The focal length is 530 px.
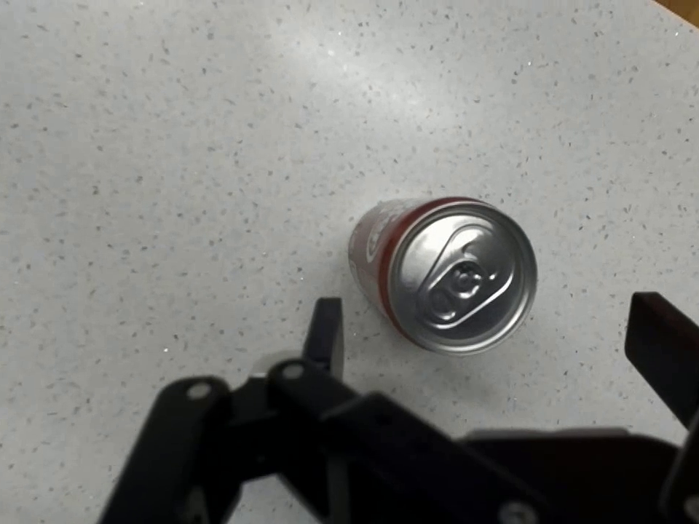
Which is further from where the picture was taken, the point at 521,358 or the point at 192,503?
the point at 521,358

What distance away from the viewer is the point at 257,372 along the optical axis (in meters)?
0.280

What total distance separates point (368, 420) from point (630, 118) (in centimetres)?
28.8

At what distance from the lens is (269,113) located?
275 mm

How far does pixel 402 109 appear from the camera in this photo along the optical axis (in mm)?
284

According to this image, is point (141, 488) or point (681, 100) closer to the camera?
point (141, 488)

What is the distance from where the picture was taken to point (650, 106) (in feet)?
0.998

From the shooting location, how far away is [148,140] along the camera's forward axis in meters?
0.269

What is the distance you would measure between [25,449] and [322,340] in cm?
22.2

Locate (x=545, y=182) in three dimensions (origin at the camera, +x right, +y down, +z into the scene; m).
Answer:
(0.112, -0.046, 0.299)

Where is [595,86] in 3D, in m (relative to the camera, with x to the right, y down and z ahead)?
(0.141, -0.101, 0.298)

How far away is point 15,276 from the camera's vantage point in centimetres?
26.7

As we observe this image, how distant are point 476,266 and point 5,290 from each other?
0.224 metres

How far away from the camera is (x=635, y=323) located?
150 mm

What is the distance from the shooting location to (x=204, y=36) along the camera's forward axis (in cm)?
26.7

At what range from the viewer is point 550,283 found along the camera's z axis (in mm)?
306

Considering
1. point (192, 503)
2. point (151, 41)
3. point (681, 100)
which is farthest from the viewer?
point (681, 100)

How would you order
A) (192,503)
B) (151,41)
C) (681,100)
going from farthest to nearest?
(681,100) → (151,41) → (192,503)

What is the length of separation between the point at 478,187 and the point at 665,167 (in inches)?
4.70

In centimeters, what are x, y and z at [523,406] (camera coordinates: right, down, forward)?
(10.3, 8.6, 31.0)

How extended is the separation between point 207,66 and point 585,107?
0.679ft

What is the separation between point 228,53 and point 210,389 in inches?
8.15

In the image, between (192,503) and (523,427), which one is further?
(523,427)
